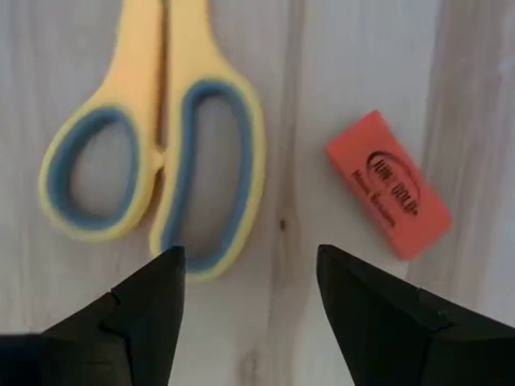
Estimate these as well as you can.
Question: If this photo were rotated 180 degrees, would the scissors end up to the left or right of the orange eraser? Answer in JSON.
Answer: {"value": "right"}

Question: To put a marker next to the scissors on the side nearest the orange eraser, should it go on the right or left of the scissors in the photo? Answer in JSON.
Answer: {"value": "right"}

